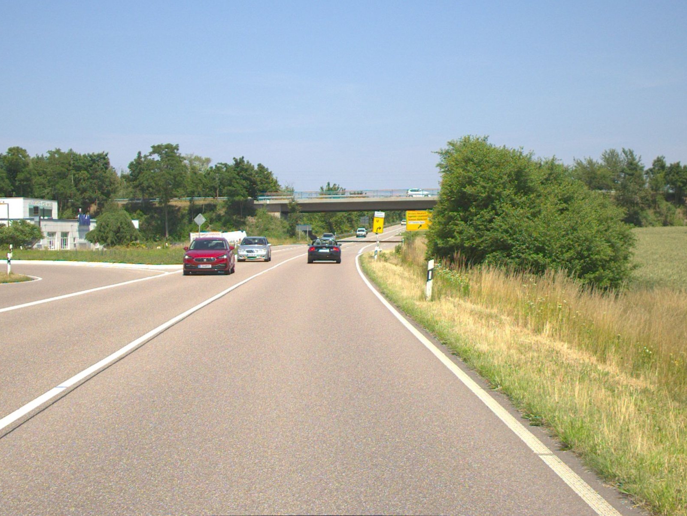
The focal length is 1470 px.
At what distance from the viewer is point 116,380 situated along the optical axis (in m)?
15.0

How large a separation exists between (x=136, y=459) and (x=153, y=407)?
2914 mm

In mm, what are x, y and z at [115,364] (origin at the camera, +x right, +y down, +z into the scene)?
(-2619, 1217, 16881)

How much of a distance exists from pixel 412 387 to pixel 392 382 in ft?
1.82

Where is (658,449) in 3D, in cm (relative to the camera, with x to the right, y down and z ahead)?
(212, 128, 996)

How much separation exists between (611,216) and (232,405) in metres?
42.9

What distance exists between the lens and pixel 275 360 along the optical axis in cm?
1770

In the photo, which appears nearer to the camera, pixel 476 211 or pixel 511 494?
pixel 511 494

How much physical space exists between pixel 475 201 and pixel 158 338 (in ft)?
118

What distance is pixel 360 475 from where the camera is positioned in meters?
9.32

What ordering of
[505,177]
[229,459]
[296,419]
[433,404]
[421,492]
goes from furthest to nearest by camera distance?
[505,177] → [433,404] → [296,419] → [229,459] → [421,492]

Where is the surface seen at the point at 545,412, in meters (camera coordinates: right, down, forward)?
(1.67, 1.27, 12.18)

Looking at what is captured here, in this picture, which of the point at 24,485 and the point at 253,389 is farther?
the point at 253,389

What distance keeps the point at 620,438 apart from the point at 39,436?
4.25m

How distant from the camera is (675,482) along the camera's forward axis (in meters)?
8.79

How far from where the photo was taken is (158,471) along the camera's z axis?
9.44 m

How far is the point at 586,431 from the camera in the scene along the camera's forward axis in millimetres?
10663

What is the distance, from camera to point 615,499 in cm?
852

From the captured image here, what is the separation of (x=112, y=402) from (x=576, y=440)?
4.66 m

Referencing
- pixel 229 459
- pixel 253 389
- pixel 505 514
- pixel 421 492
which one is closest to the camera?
pixel 505 514

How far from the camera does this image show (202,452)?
33.6 feet

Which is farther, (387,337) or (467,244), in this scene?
(467,244)

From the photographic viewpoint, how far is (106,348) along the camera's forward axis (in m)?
19.0
